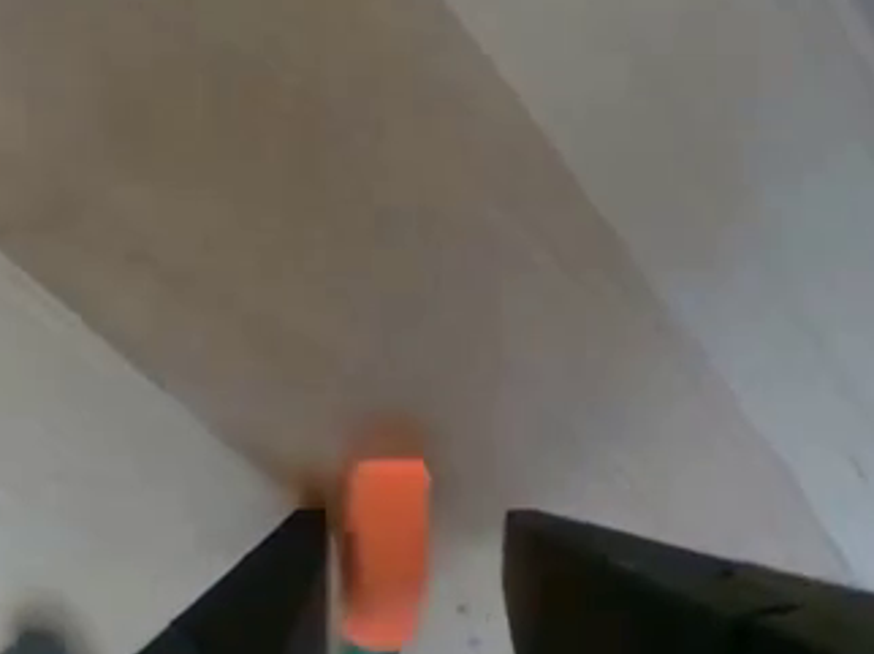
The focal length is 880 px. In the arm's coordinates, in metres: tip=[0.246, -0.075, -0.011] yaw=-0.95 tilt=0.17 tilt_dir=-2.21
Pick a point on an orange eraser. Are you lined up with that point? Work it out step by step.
Orange eraser: at (389, 481)
Spot straight below the gripper: (407, 555)
Offset right in the picture ≈ -0.003 m
Offset up in the picture ≈ 0.010 m
Picture right, in the arm's axes = (cos(yaw), sin(yaw)) = (cos(-0.95), sin(-0.95)) = (0.582, -0.813)
Picture up, in the arm's axes = (-sin(yaw), cos(yaw)) = (0.813, 0.582)
Move = offset right × picture right + offset up × picture up = -0.003 × (0.582, -0.813) + 0.010 × (0.813, 0.582) = (0.006, 0.008) m
Target = tip + move = (0.246, -0.075) + (0.006, 0.008) = (0.252, -0.067) m
Length of the move = √(0.006² + 0.008²) = 0.010 m
Lined up (within 0.02 m)? 0.010 < 0.02, so yes
